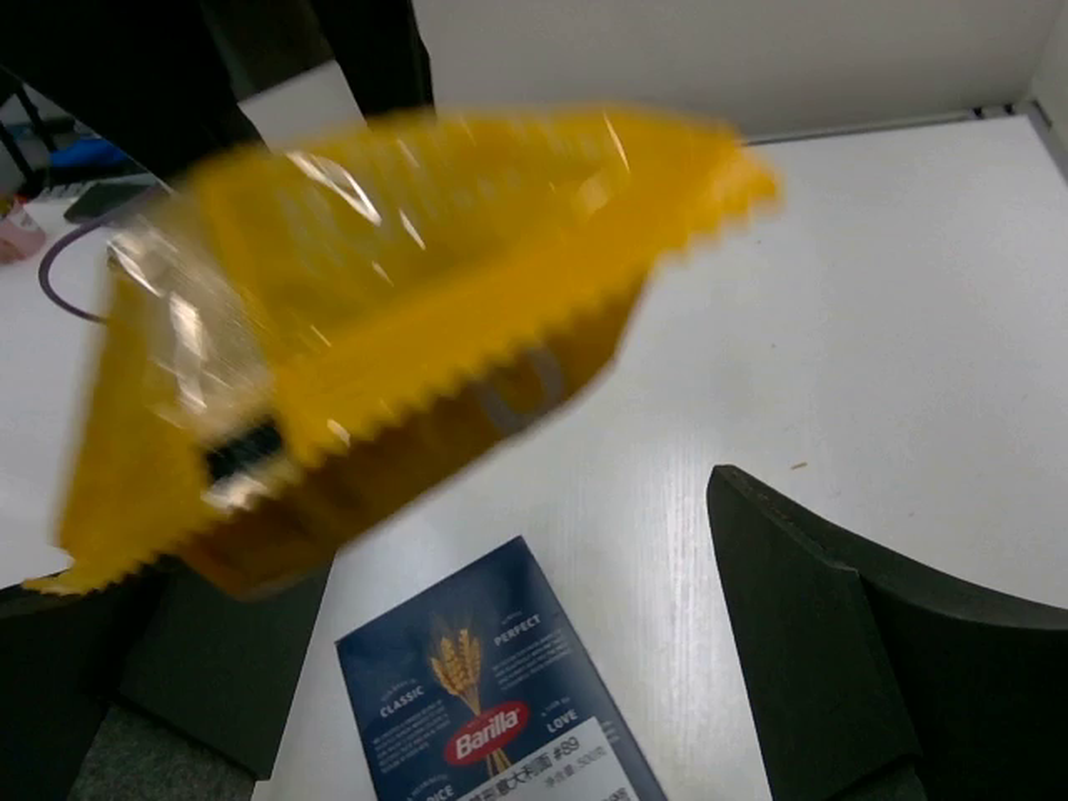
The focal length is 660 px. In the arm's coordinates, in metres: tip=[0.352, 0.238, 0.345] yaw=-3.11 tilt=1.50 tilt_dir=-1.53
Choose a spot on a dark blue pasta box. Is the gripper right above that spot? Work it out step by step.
Dark blue pasta box: at (479, 696)
Where the gripper would land: (615, 705)
Error right in the picture ≈ -0.078 m
Error up in the picture ≈ 0.006 m
Picture right, in the arm's axes = (cos(yaw), sin(yaw)) = (cos(-3.11), sin(-3.11)) = (-1.000, -0.032)
Picture up, in the arm's axes = (-sin(yaw), cos(yaw)) = (0.032, -1.000)
Move = error right × picture right + error up × picture up = -0.078 × (-1.000, -0.032) + 0.006 × (0.032, -1.000) = (0.078, -0.004) m
New position = tip + move = (0.352, 0.238) + (0.078, -0.004) = (0.430, 0.234) m
Length of the move = √(0.078² + (-0.004)²) = 0.078 m
Lined up (within 0.02 m)? 0.078 ≥ 0.02, so no
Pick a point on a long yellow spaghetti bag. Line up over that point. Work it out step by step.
Long yellow spaghetti bag: at (351, 309)
Where the gripper would land: (615, 705)
Error right in the picture ≈ 0.000 m
Error up in the picture ≈ -0.027 m, after correcting for the viewing angle (in raw pixels, the point is above the landing spot)
Picture right, in the arm's axes = (cos(yaw), sin(yaw)) = (cos(-3.11), sin(-3.11)) = (-1.000, -0.032)
Picture up, in the arm's axes = (-sin(yaw), cos(yaw)) = (0.032, -1.000)
Move = error right × picture right + error up × picture up = 0.000 × (-1.000, -0.032) + (-0.027) × (0.032, -1.000) = (-0.001, 0.027) m
New position = tip + move = (0.352, 0.238) + (-0.001, 0.027) = (0.351, 0.265) m
Length of the move = √((-0.001)² + 0.027²) = 0.027 m
Lined up to begin with (within 0.02 m)? 0.027 ≥ 0.02, so no
